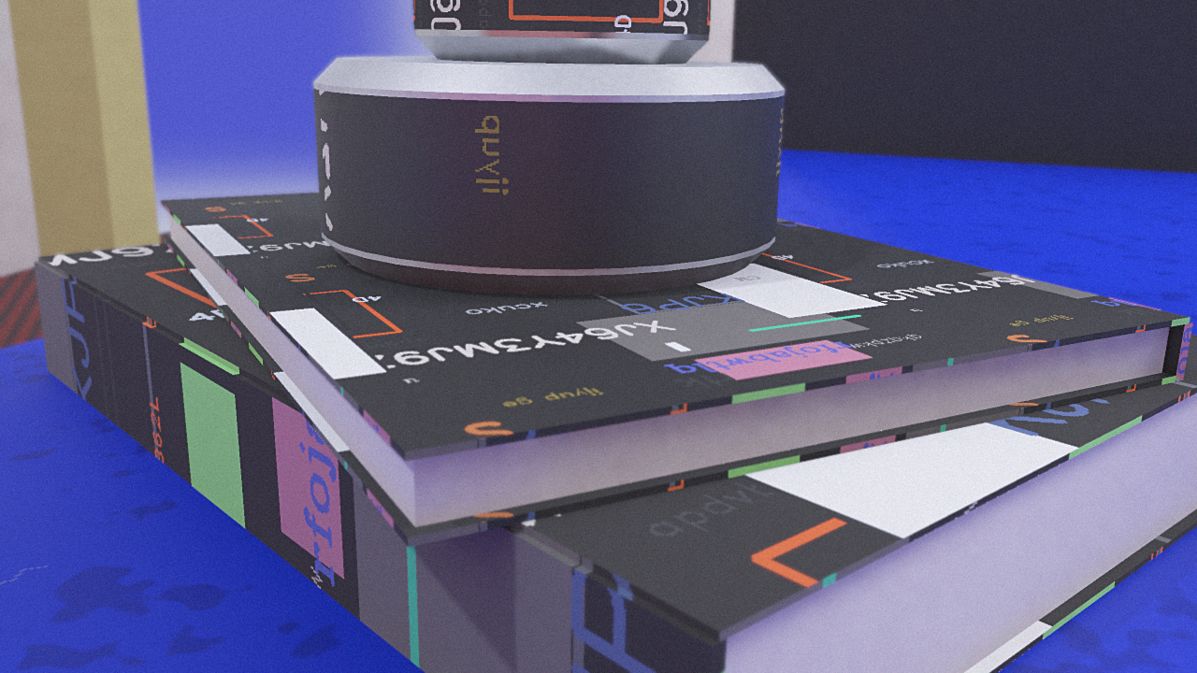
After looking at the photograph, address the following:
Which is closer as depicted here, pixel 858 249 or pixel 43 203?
pixel 858 249

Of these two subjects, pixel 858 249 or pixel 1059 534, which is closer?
pixel 1059 534

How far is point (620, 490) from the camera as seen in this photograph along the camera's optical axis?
0.386ft

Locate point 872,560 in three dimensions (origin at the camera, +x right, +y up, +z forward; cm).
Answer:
(2.7, -2.2, 10.6)

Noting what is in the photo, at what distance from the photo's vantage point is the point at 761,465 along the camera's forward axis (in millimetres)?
126

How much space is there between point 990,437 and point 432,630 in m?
0.075

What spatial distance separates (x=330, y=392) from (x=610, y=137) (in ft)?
0.185

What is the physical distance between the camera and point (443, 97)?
157mm

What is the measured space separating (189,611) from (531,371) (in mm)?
60

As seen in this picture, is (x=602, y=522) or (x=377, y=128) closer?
(x=602, y=522)

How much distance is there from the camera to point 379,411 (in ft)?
0.374

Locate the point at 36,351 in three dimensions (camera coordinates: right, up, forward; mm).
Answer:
(-137, -4, 260)

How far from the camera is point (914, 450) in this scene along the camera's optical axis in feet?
0.438

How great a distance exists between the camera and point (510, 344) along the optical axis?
140 mm

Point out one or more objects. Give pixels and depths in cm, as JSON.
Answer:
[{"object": "can", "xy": [547, 172], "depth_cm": 15.8}]

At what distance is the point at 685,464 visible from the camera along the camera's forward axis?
0.123 m

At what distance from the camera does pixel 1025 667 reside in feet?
0.441

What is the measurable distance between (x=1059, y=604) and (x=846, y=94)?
25.75 inches
